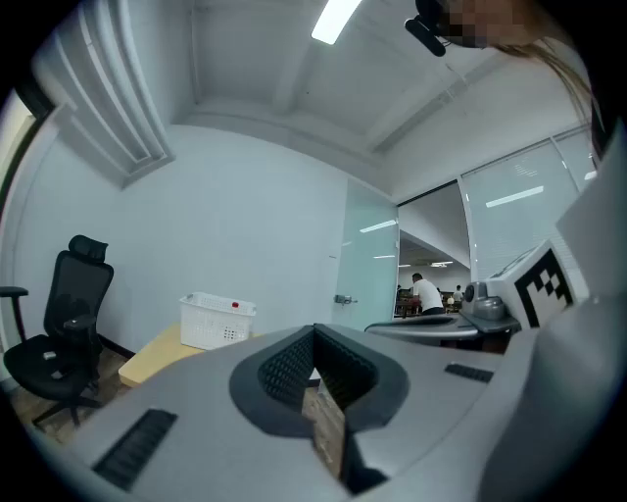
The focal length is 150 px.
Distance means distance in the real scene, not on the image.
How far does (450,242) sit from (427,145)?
2.81 metres

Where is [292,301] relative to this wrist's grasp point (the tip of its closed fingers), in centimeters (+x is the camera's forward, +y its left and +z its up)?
(121.3, 20.4, -41.4)

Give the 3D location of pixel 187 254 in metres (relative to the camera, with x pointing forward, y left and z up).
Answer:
(1.023, 1.059, -0.027)

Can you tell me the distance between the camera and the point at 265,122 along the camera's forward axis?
1.51 meters

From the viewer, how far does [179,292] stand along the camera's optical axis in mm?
958

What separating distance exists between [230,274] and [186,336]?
0.69 m

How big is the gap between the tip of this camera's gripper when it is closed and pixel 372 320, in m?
1.74

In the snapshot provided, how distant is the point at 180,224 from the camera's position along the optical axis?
1.02 m

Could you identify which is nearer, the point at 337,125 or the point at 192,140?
the point at 192,140

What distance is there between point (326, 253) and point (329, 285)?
335 mm

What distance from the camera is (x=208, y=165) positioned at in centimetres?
114.7

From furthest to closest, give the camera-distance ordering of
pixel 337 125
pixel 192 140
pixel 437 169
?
pixel 337 125, pixel 437 169, pixel 192 140

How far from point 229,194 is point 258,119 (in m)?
1.24

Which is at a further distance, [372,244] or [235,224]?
[372,244]

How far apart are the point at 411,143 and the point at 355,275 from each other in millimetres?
2287

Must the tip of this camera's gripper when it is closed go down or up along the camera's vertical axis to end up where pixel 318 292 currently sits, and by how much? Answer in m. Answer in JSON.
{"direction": "down", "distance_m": 0.358}

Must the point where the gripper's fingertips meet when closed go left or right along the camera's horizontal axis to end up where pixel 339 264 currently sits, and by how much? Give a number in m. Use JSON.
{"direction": "right", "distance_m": 0.268}

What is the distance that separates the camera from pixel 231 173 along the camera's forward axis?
123.4 cm

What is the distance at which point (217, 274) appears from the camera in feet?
3.62

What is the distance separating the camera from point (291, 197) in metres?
1.44

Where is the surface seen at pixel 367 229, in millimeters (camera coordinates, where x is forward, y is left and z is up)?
(1690, -646, 254)

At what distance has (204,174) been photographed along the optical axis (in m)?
1.13

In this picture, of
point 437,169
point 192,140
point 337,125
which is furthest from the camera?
point 337,125

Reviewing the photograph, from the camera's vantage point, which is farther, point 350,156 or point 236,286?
point 350,156

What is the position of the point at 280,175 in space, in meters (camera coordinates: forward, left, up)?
(1.425, 0.343, 0.786)

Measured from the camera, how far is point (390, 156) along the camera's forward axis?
2.18 m

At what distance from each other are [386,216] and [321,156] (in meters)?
1.18
